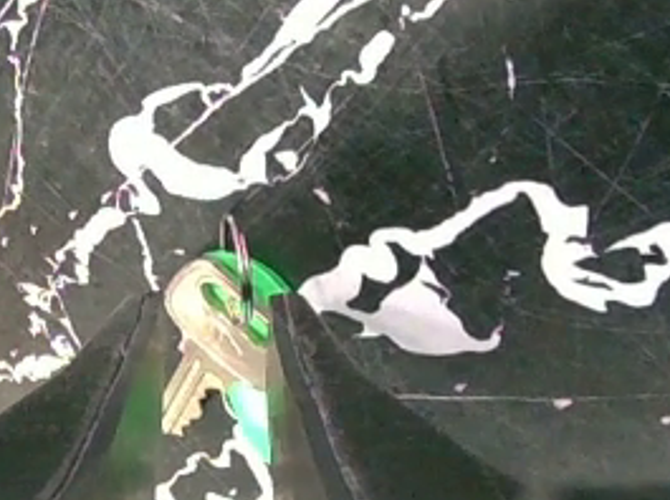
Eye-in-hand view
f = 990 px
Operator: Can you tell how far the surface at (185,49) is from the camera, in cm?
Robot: ~14.2 centimeters.
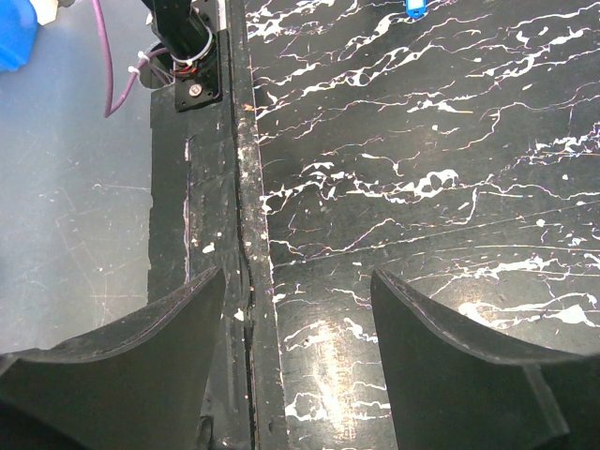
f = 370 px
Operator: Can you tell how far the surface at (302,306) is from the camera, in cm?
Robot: ~36.5 centimeters.
